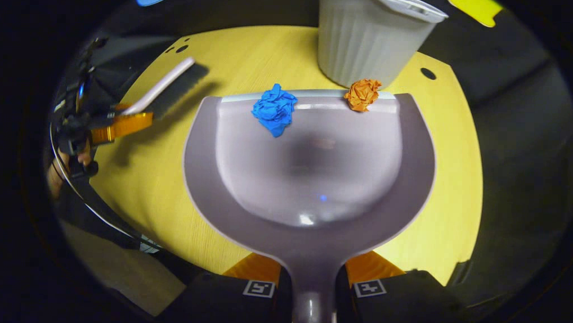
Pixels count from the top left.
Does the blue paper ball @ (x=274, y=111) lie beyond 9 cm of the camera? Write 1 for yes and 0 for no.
1
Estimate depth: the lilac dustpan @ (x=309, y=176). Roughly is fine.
17 cm
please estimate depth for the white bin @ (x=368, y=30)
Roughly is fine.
16 cm
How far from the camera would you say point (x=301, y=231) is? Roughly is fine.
15 cm
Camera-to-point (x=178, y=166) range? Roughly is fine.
33 cm
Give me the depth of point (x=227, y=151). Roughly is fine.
19 cm
